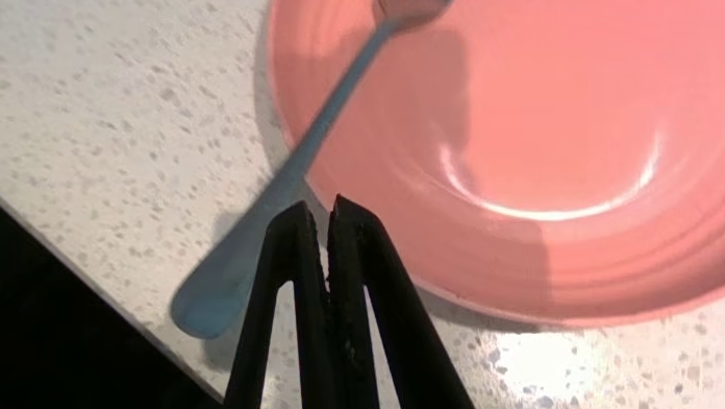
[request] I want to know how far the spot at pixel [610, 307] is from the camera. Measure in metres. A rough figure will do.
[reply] 0.22 m.
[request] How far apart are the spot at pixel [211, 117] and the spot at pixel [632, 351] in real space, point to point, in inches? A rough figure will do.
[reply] 7 in.
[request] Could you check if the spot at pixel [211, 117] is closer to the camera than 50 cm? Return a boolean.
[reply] True
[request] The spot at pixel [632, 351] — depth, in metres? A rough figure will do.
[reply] 0.25 m.
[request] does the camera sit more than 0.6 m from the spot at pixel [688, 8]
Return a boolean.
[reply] False
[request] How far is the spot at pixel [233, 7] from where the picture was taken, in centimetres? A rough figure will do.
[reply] 27 cm.
